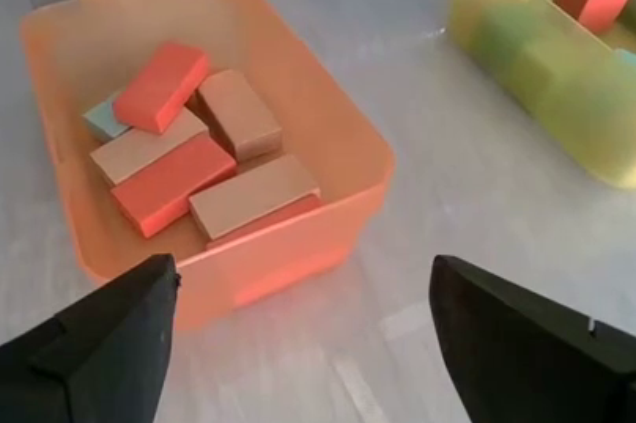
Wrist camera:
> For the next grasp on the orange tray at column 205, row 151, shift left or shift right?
Going by the photo, left.
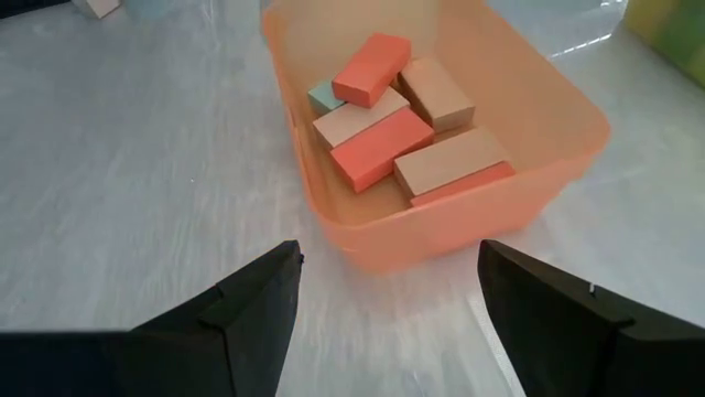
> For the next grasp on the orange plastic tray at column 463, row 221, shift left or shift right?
Going by the photo, right.
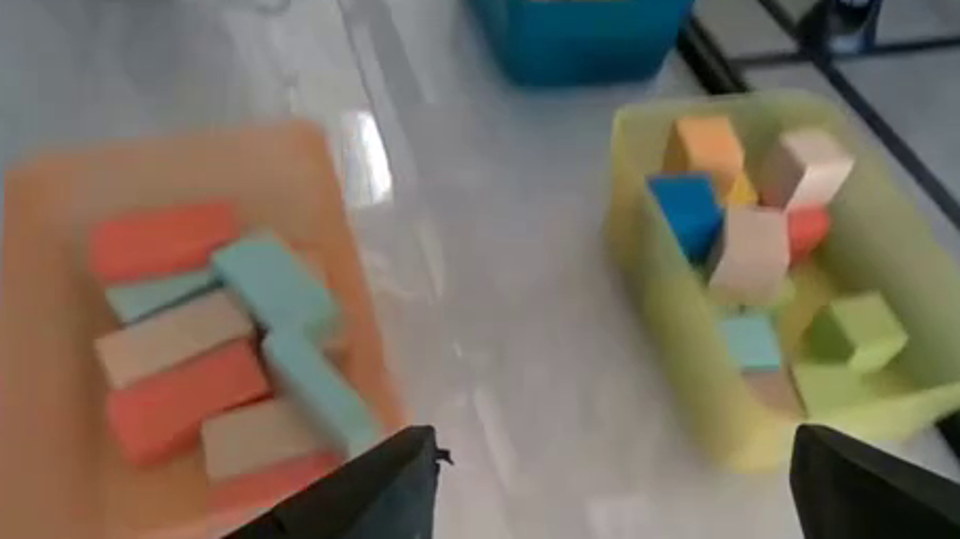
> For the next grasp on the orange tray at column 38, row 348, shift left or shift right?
Going by the photo, left.
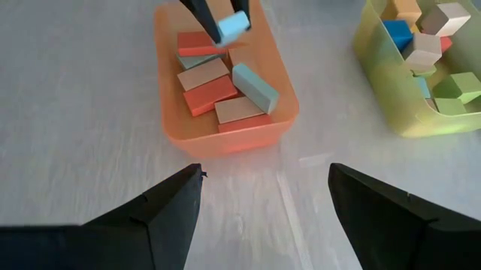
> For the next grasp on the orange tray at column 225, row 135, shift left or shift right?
Going by the photo, left.
